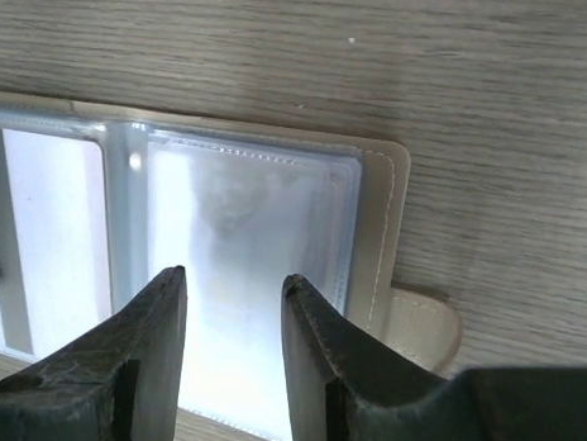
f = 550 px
Operator: What is the distance between the surface at column 299, row 218 and the surface at column 539, row 344, measured point to point?
(1) 3.4 cm
(2) 7.3 cm
Robot: 2
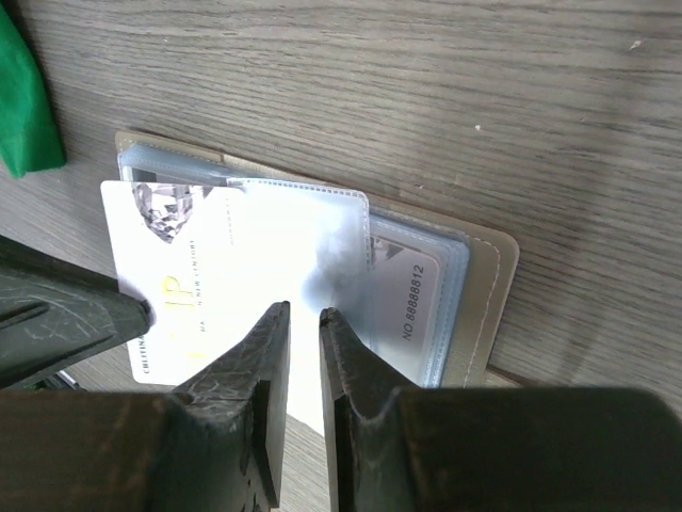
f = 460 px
Operator: What is the distance between the surface at column 514, row 208 and the surface at column 335, row 209, measured point to point?
(1) 14.7 cm
(2) 8.4 cm
(3) 4.8 cm
Robot: 3
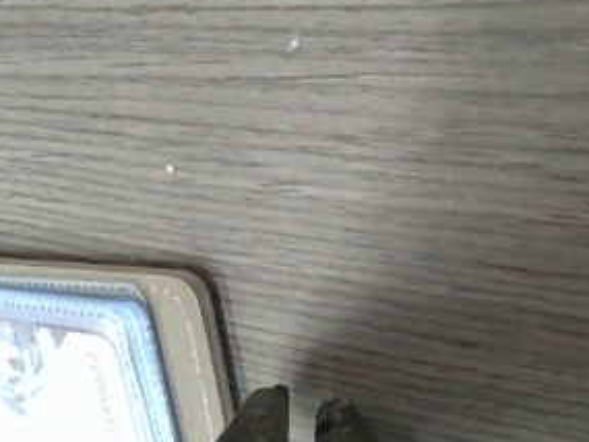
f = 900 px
Operator: What is the distance between the surface at column 563, row 131 and the surface at column 497, row 248, measured point to point?
Robot: 1.9 cm.
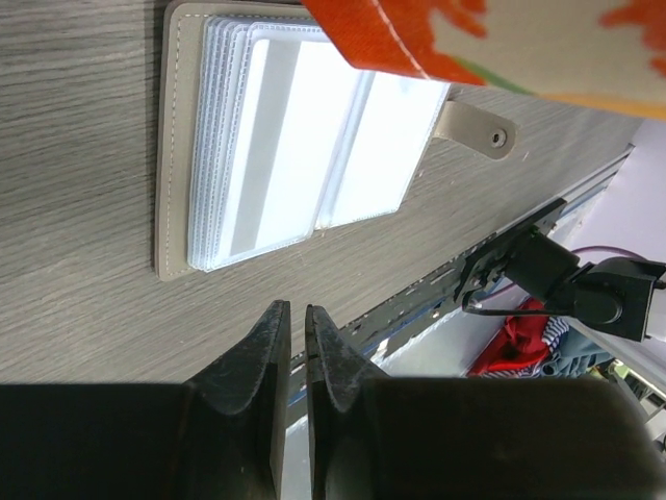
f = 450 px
Operator: What is the distance between the surface at column 639, row 317 and the surface at column 332, row 254, measured point to point?
(1) 22.0 cm
(2) 33.1 cm
(3) 49.8 cm
(4) 75.0 cm
Robot: 2
